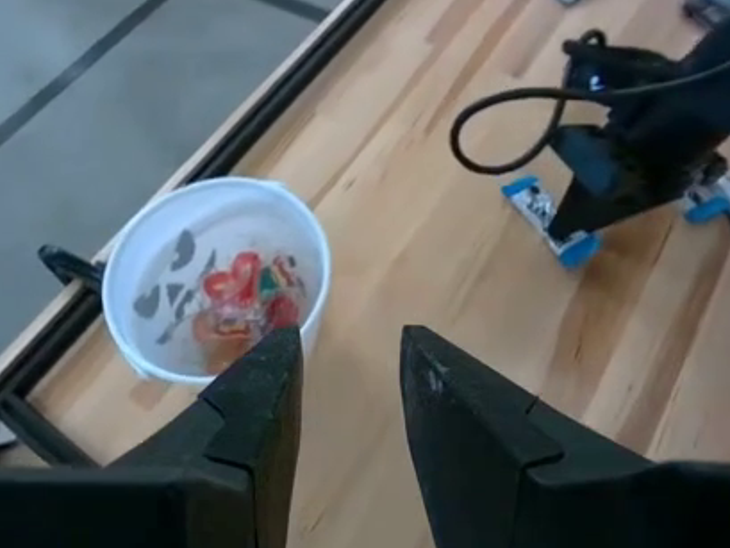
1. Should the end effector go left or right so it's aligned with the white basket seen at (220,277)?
From what I can see, left.
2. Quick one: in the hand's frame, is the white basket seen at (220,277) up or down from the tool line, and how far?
Shift 0.112 metres down.
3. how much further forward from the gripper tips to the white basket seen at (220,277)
0.313 metres along the approach axis.
